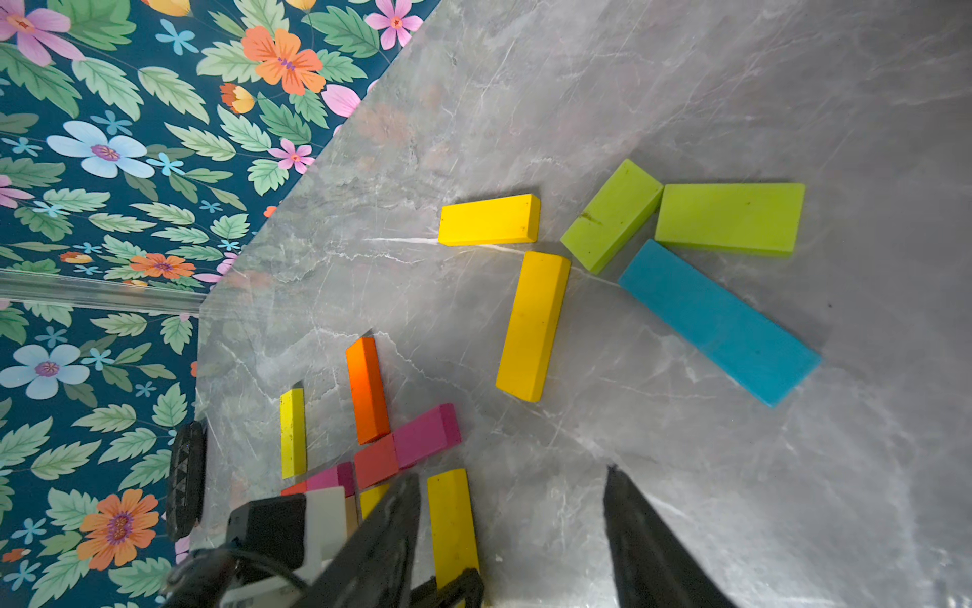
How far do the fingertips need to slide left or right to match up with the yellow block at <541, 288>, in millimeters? 28 millimeters to the right.
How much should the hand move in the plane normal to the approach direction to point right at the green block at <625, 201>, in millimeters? 73 millimeters to the right / 46 millimeters up.
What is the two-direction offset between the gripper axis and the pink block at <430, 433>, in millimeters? 53 millimeters to the left / 118 millimeters down.
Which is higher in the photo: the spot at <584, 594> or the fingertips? The fingertips.
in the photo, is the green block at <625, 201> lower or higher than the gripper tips Higher.
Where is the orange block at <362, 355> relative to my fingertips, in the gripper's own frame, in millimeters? 133 millimeters to the left / 106 millimeters down / 208 millimeters forward.
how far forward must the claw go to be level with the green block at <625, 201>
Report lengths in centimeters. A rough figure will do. 14 centimeters.
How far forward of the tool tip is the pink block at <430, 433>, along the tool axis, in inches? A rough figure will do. 5 inches.
